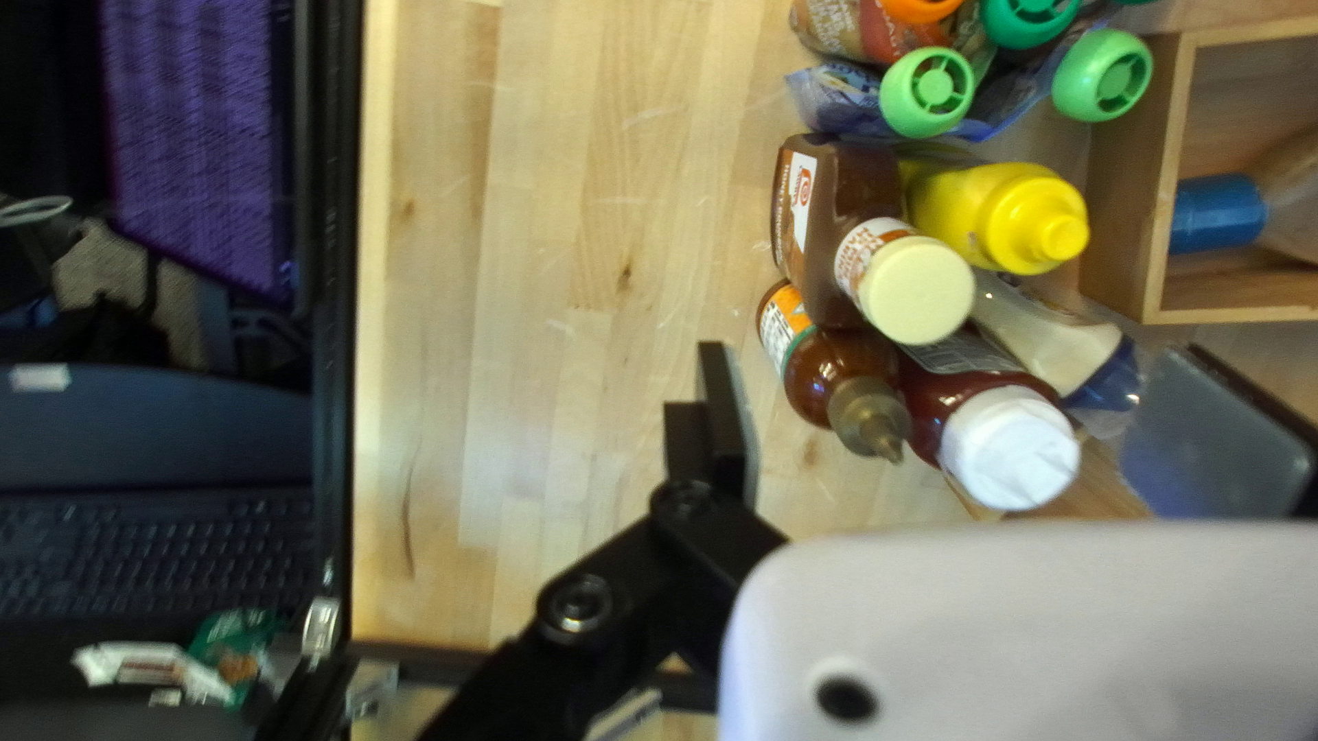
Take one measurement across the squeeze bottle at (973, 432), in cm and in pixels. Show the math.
Real size ~ 6.1 cm
Endpoints: (945, 470), (1021, 369)
Size in pixels = sqrt((1021 - 945)**2 + (470 - 369)**2) = 126 px
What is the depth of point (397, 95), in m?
0.405
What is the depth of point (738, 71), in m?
0.401
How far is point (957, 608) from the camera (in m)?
0.071
